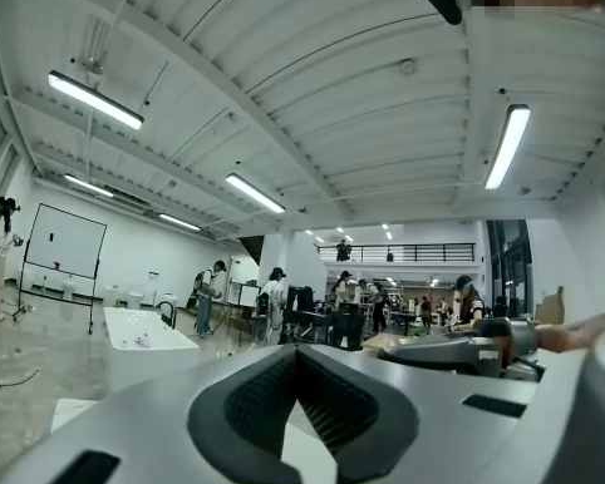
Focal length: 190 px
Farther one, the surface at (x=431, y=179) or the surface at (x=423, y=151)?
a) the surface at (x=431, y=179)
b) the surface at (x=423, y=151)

a

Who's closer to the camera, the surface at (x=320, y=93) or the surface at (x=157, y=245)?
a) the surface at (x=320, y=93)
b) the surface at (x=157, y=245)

a

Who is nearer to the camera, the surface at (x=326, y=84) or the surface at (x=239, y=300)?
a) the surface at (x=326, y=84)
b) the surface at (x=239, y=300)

a

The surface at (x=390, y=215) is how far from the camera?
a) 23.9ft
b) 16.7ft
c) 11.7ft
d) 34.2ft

c

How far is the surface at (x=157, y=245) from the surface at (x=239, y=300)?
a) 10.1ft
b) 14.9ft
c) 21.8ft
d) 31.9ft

a

